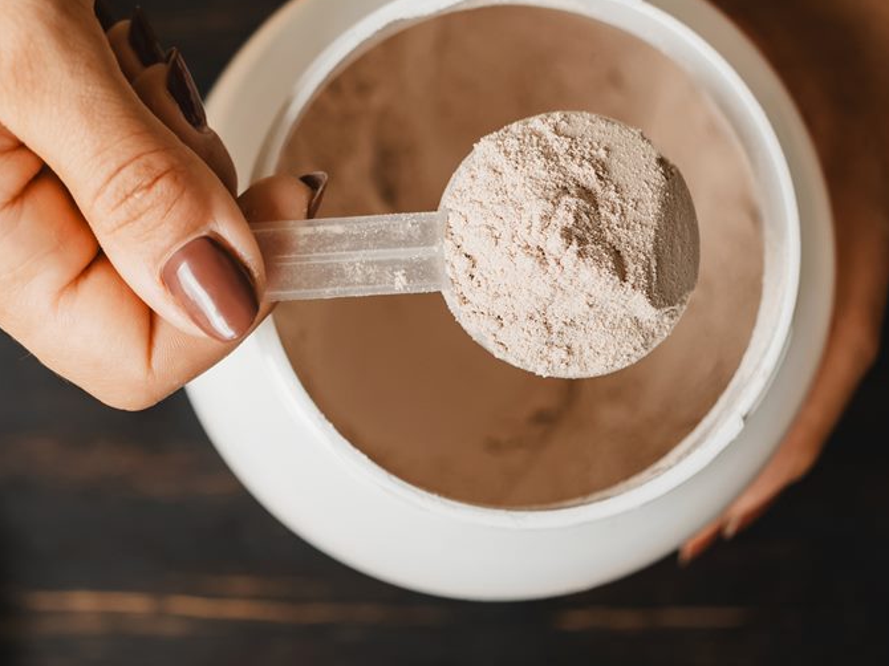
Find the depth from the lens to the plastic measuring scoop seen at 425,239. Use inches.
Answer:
11.5
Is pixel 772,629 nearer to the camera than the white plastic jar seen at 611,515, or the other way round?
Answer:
white plastic jar seen at 611,515
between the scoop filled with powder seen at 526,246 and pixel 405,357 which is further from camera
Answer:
pixel 405,357
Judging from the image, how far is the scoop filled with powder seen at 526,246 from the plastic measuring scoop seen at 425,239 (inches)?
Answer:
1.1
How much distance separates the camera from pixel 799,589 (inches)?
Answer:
17.3
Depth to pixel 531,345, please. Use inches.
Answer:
11.0
